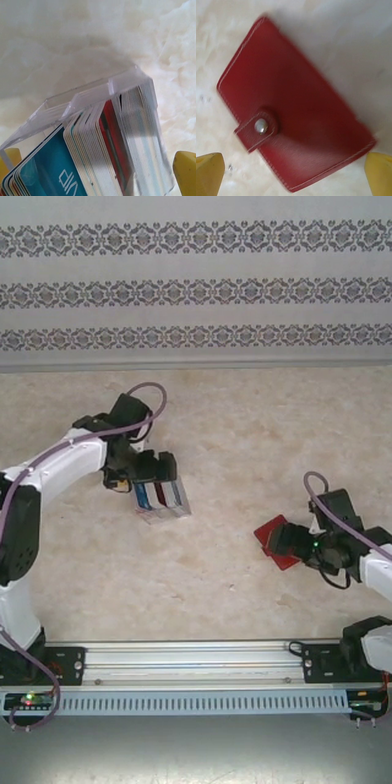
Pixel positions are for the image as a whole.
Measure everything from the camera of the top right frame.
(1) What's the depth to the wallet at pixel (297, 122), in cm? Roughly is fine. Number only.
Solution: 11
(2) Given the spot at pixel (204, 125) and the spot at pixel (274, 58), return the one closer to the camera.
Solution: spot at pixel (274, 58)
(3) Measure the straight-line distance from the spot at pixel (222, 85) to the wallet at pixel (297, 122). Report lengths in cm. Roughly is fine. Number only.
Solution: 7
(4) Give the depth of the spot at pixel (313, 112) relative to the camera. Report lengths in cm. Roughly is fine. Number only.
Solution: 11
